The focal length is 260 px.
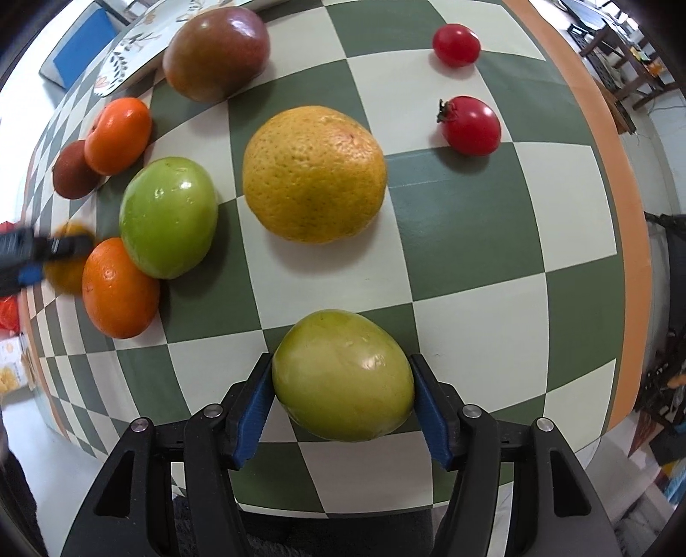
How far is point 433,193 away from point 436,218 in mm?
13

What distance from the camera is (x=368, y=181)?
0.304ft

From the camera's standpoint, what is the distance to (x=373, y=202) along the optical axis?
3.93 inches

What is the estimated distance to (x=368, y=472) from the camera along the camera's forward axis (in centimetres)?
14.4

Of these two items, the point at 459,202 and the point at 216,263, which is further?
the point at 216,263

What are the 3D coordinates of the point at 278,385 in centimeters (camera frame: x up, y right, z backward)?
(-3.6, -2.4, -9.4)

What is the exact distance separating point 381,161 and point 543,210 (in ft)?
0.316

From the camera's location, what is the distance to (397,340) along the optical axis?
129 millimetres

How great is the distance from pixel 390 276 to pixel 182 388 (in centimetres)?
15.9

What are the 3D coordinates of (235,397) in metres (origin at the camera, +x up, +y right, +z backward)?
(-0.038, -0.037, -0.083)

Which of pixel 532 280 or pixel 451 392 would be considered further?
pixel 532 280

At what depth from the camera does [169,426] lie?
0.217 feet

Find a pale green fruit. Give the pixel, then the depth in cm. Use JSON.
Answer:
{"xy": [343, 375], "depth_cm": 8.5}

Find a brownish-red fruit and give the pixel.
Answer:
(216,51)

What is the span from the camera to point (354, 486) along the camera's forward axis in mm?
147

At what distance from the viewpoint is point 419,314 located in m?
0.126

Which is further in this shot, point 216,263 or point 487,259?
point 216,263

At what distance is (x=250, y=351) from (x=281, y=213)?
83 mm

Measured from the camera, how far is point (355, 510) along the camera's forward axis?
15.0 cm
